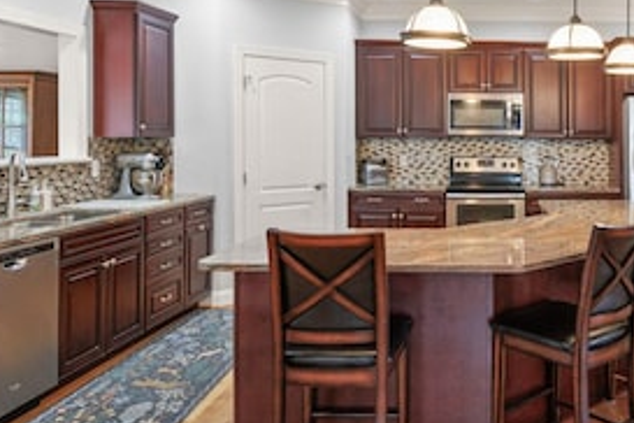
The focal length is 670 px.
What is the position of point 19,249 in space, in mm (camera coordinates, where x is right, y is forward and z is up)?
(-1310, 3610, -141)

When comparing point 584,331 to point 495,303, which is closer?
point 584,331

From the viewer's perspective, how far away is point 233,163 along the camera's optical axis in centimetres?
568

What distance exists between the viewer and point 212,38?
5591mm

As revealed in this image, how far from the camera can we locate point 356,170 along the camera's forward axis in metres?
6.65

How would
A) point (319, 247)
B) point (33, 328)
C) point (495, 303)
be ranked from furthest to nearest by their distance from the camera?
point (33, 328)
point (495, 303)
point (319, 247)

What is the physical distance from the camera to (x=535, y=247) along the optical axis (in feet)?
9.33

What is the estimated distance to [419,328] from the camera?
9.61 ft

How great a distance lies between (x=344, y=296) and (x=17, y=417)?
2.18 m

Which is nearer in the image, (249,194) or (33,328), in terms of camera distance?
(33,328)

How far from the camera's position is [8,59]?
4.65 metres

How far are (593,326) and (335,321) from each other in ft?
3.13

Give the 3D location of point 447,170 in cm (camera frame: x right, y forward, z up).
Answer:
(129, 661, 40)

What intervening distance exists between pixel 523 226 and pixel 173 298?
2.72m

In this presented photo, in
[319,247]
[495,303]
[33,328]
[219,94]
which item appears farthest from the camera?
[219,94]

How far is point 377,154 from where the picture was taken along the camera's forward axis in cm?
675

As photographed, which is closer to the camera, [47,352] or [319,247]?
[319,247]

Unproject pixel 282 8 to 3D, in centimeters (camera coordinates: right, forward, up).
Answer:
(-28, 575, 172)

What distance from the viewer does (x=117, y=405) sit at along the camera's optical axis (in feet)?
12.8

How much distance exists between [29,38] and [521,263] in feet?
12.1

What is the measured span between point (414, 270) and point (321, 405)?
30.5 inches

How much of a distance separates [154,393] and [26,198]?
1463 mm

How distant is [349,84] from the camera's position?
6.27m
